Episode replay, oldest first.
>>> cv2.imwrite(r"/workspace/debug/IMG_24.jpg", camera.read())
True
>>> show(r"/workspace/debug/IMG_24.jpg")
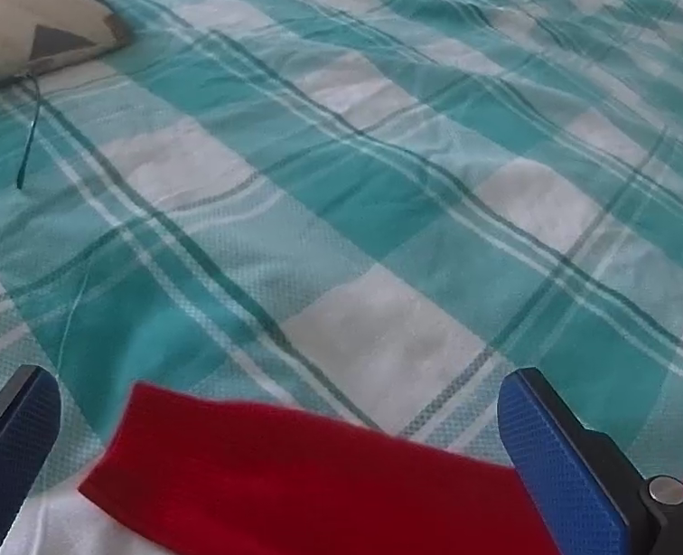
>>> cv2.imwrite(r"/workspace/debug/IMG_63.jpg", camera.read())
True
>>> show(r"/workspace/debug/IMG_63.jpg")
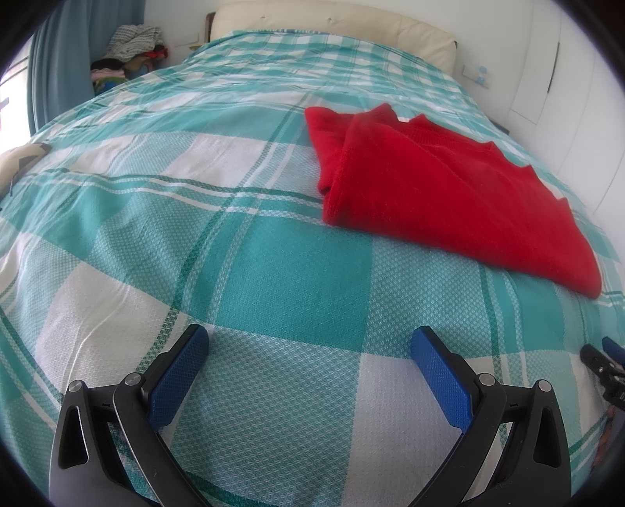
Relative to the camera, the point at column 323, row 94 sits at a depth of 32 cm.
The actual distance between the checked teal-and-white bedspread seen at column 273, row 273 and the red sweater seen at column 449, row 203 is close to 12 cm.
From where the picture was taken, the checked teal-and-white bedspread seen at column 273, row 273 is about 12 cm away.
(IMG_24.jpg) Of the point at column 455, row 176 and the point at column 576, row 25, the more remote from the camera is the point at column 576, row 25.
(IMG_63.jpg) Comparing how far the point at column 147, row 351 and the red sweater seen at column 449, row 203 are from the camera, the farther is the red sweater seen at column 449, row 203.
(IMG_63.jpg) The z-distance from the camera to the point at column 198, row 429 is 7 cm.
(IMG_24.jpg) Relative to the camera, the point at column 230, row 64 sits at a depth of 42 cm.
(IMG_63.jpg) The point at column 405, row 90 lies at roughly 64 cm from the camera.
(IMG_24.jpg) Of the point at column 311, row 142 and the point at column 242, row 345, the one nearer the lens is the point at column 242, row 345.
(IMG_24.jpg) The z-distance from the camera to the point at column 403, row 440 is 24 cm.
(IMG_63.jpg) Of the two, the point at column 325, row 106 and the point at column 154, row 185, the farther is the point at column 325, row 106.
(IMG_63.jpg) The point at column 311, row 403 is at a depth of 8 cm.
